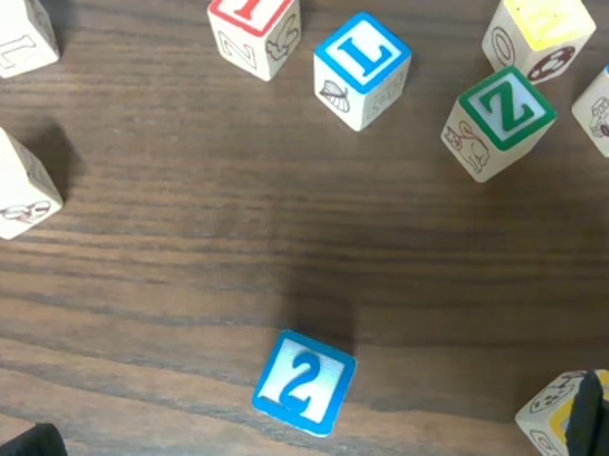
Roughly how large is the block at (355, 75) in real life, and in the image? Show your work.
True size ~ 4.1 cm
Endpoints: (326, 105), (394, 36)
Size in the image = sqrt((394 - 326)**2 + (105 - 36)**2) = 97 px
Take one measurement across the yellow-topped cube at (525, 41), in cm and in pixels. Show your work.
True size ~ 4.3 cm
Endpoints: (484, 41), (586, 41)
Size in the image = 586 - 484 = 102 px
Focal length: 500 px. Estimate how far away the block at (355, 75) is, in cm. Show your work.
Distance = focal length * true size / size in the image = 500 * 4.1 / 97 = 21.1 cm
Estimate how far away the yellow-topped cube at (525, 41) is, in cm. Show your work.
Distance = focal length * true size / size in the image = 500 * 4.3 / 102 = 21.1 cm
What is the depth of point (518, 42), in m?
0.21
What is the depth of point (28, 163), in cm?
20.8
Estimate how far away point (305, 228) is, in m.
0.22
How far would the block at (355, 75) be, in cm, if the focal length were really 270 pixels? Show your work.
Distance = focal length * true size / size in the image = 270 * 4.1 / 97 = 11.4 cm
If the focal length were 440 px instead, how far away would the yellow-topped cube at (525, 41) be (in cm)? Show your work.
Distance = focal length * true size / size in the image = 440 * 4.3 / 102 = 18.5 cm
